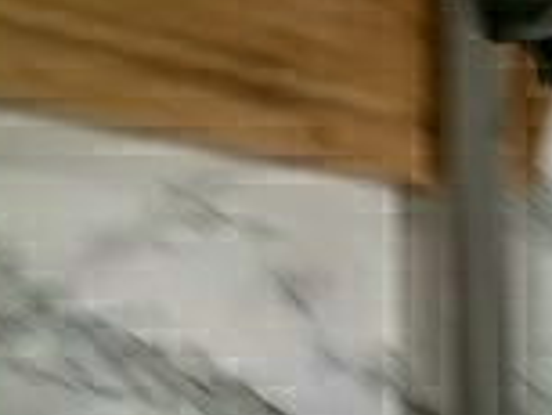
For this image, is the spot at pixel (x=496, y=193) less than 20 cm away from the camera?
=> No.
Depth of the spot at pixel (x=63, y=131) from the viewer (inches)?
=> The spot at pixel (x=63, y=131) sits about 11.0 in away.
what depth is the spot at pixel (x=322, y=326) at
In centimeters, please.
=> About 31.1 cm.
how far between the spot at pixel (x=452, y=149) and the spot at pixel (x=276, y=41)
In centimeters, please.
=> About 5.7 cm apart.
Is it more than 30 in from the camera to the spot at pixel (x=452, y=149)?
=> No.
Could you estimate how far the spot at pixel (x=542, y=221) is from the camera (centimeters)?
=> I'd say 35.4 cm.
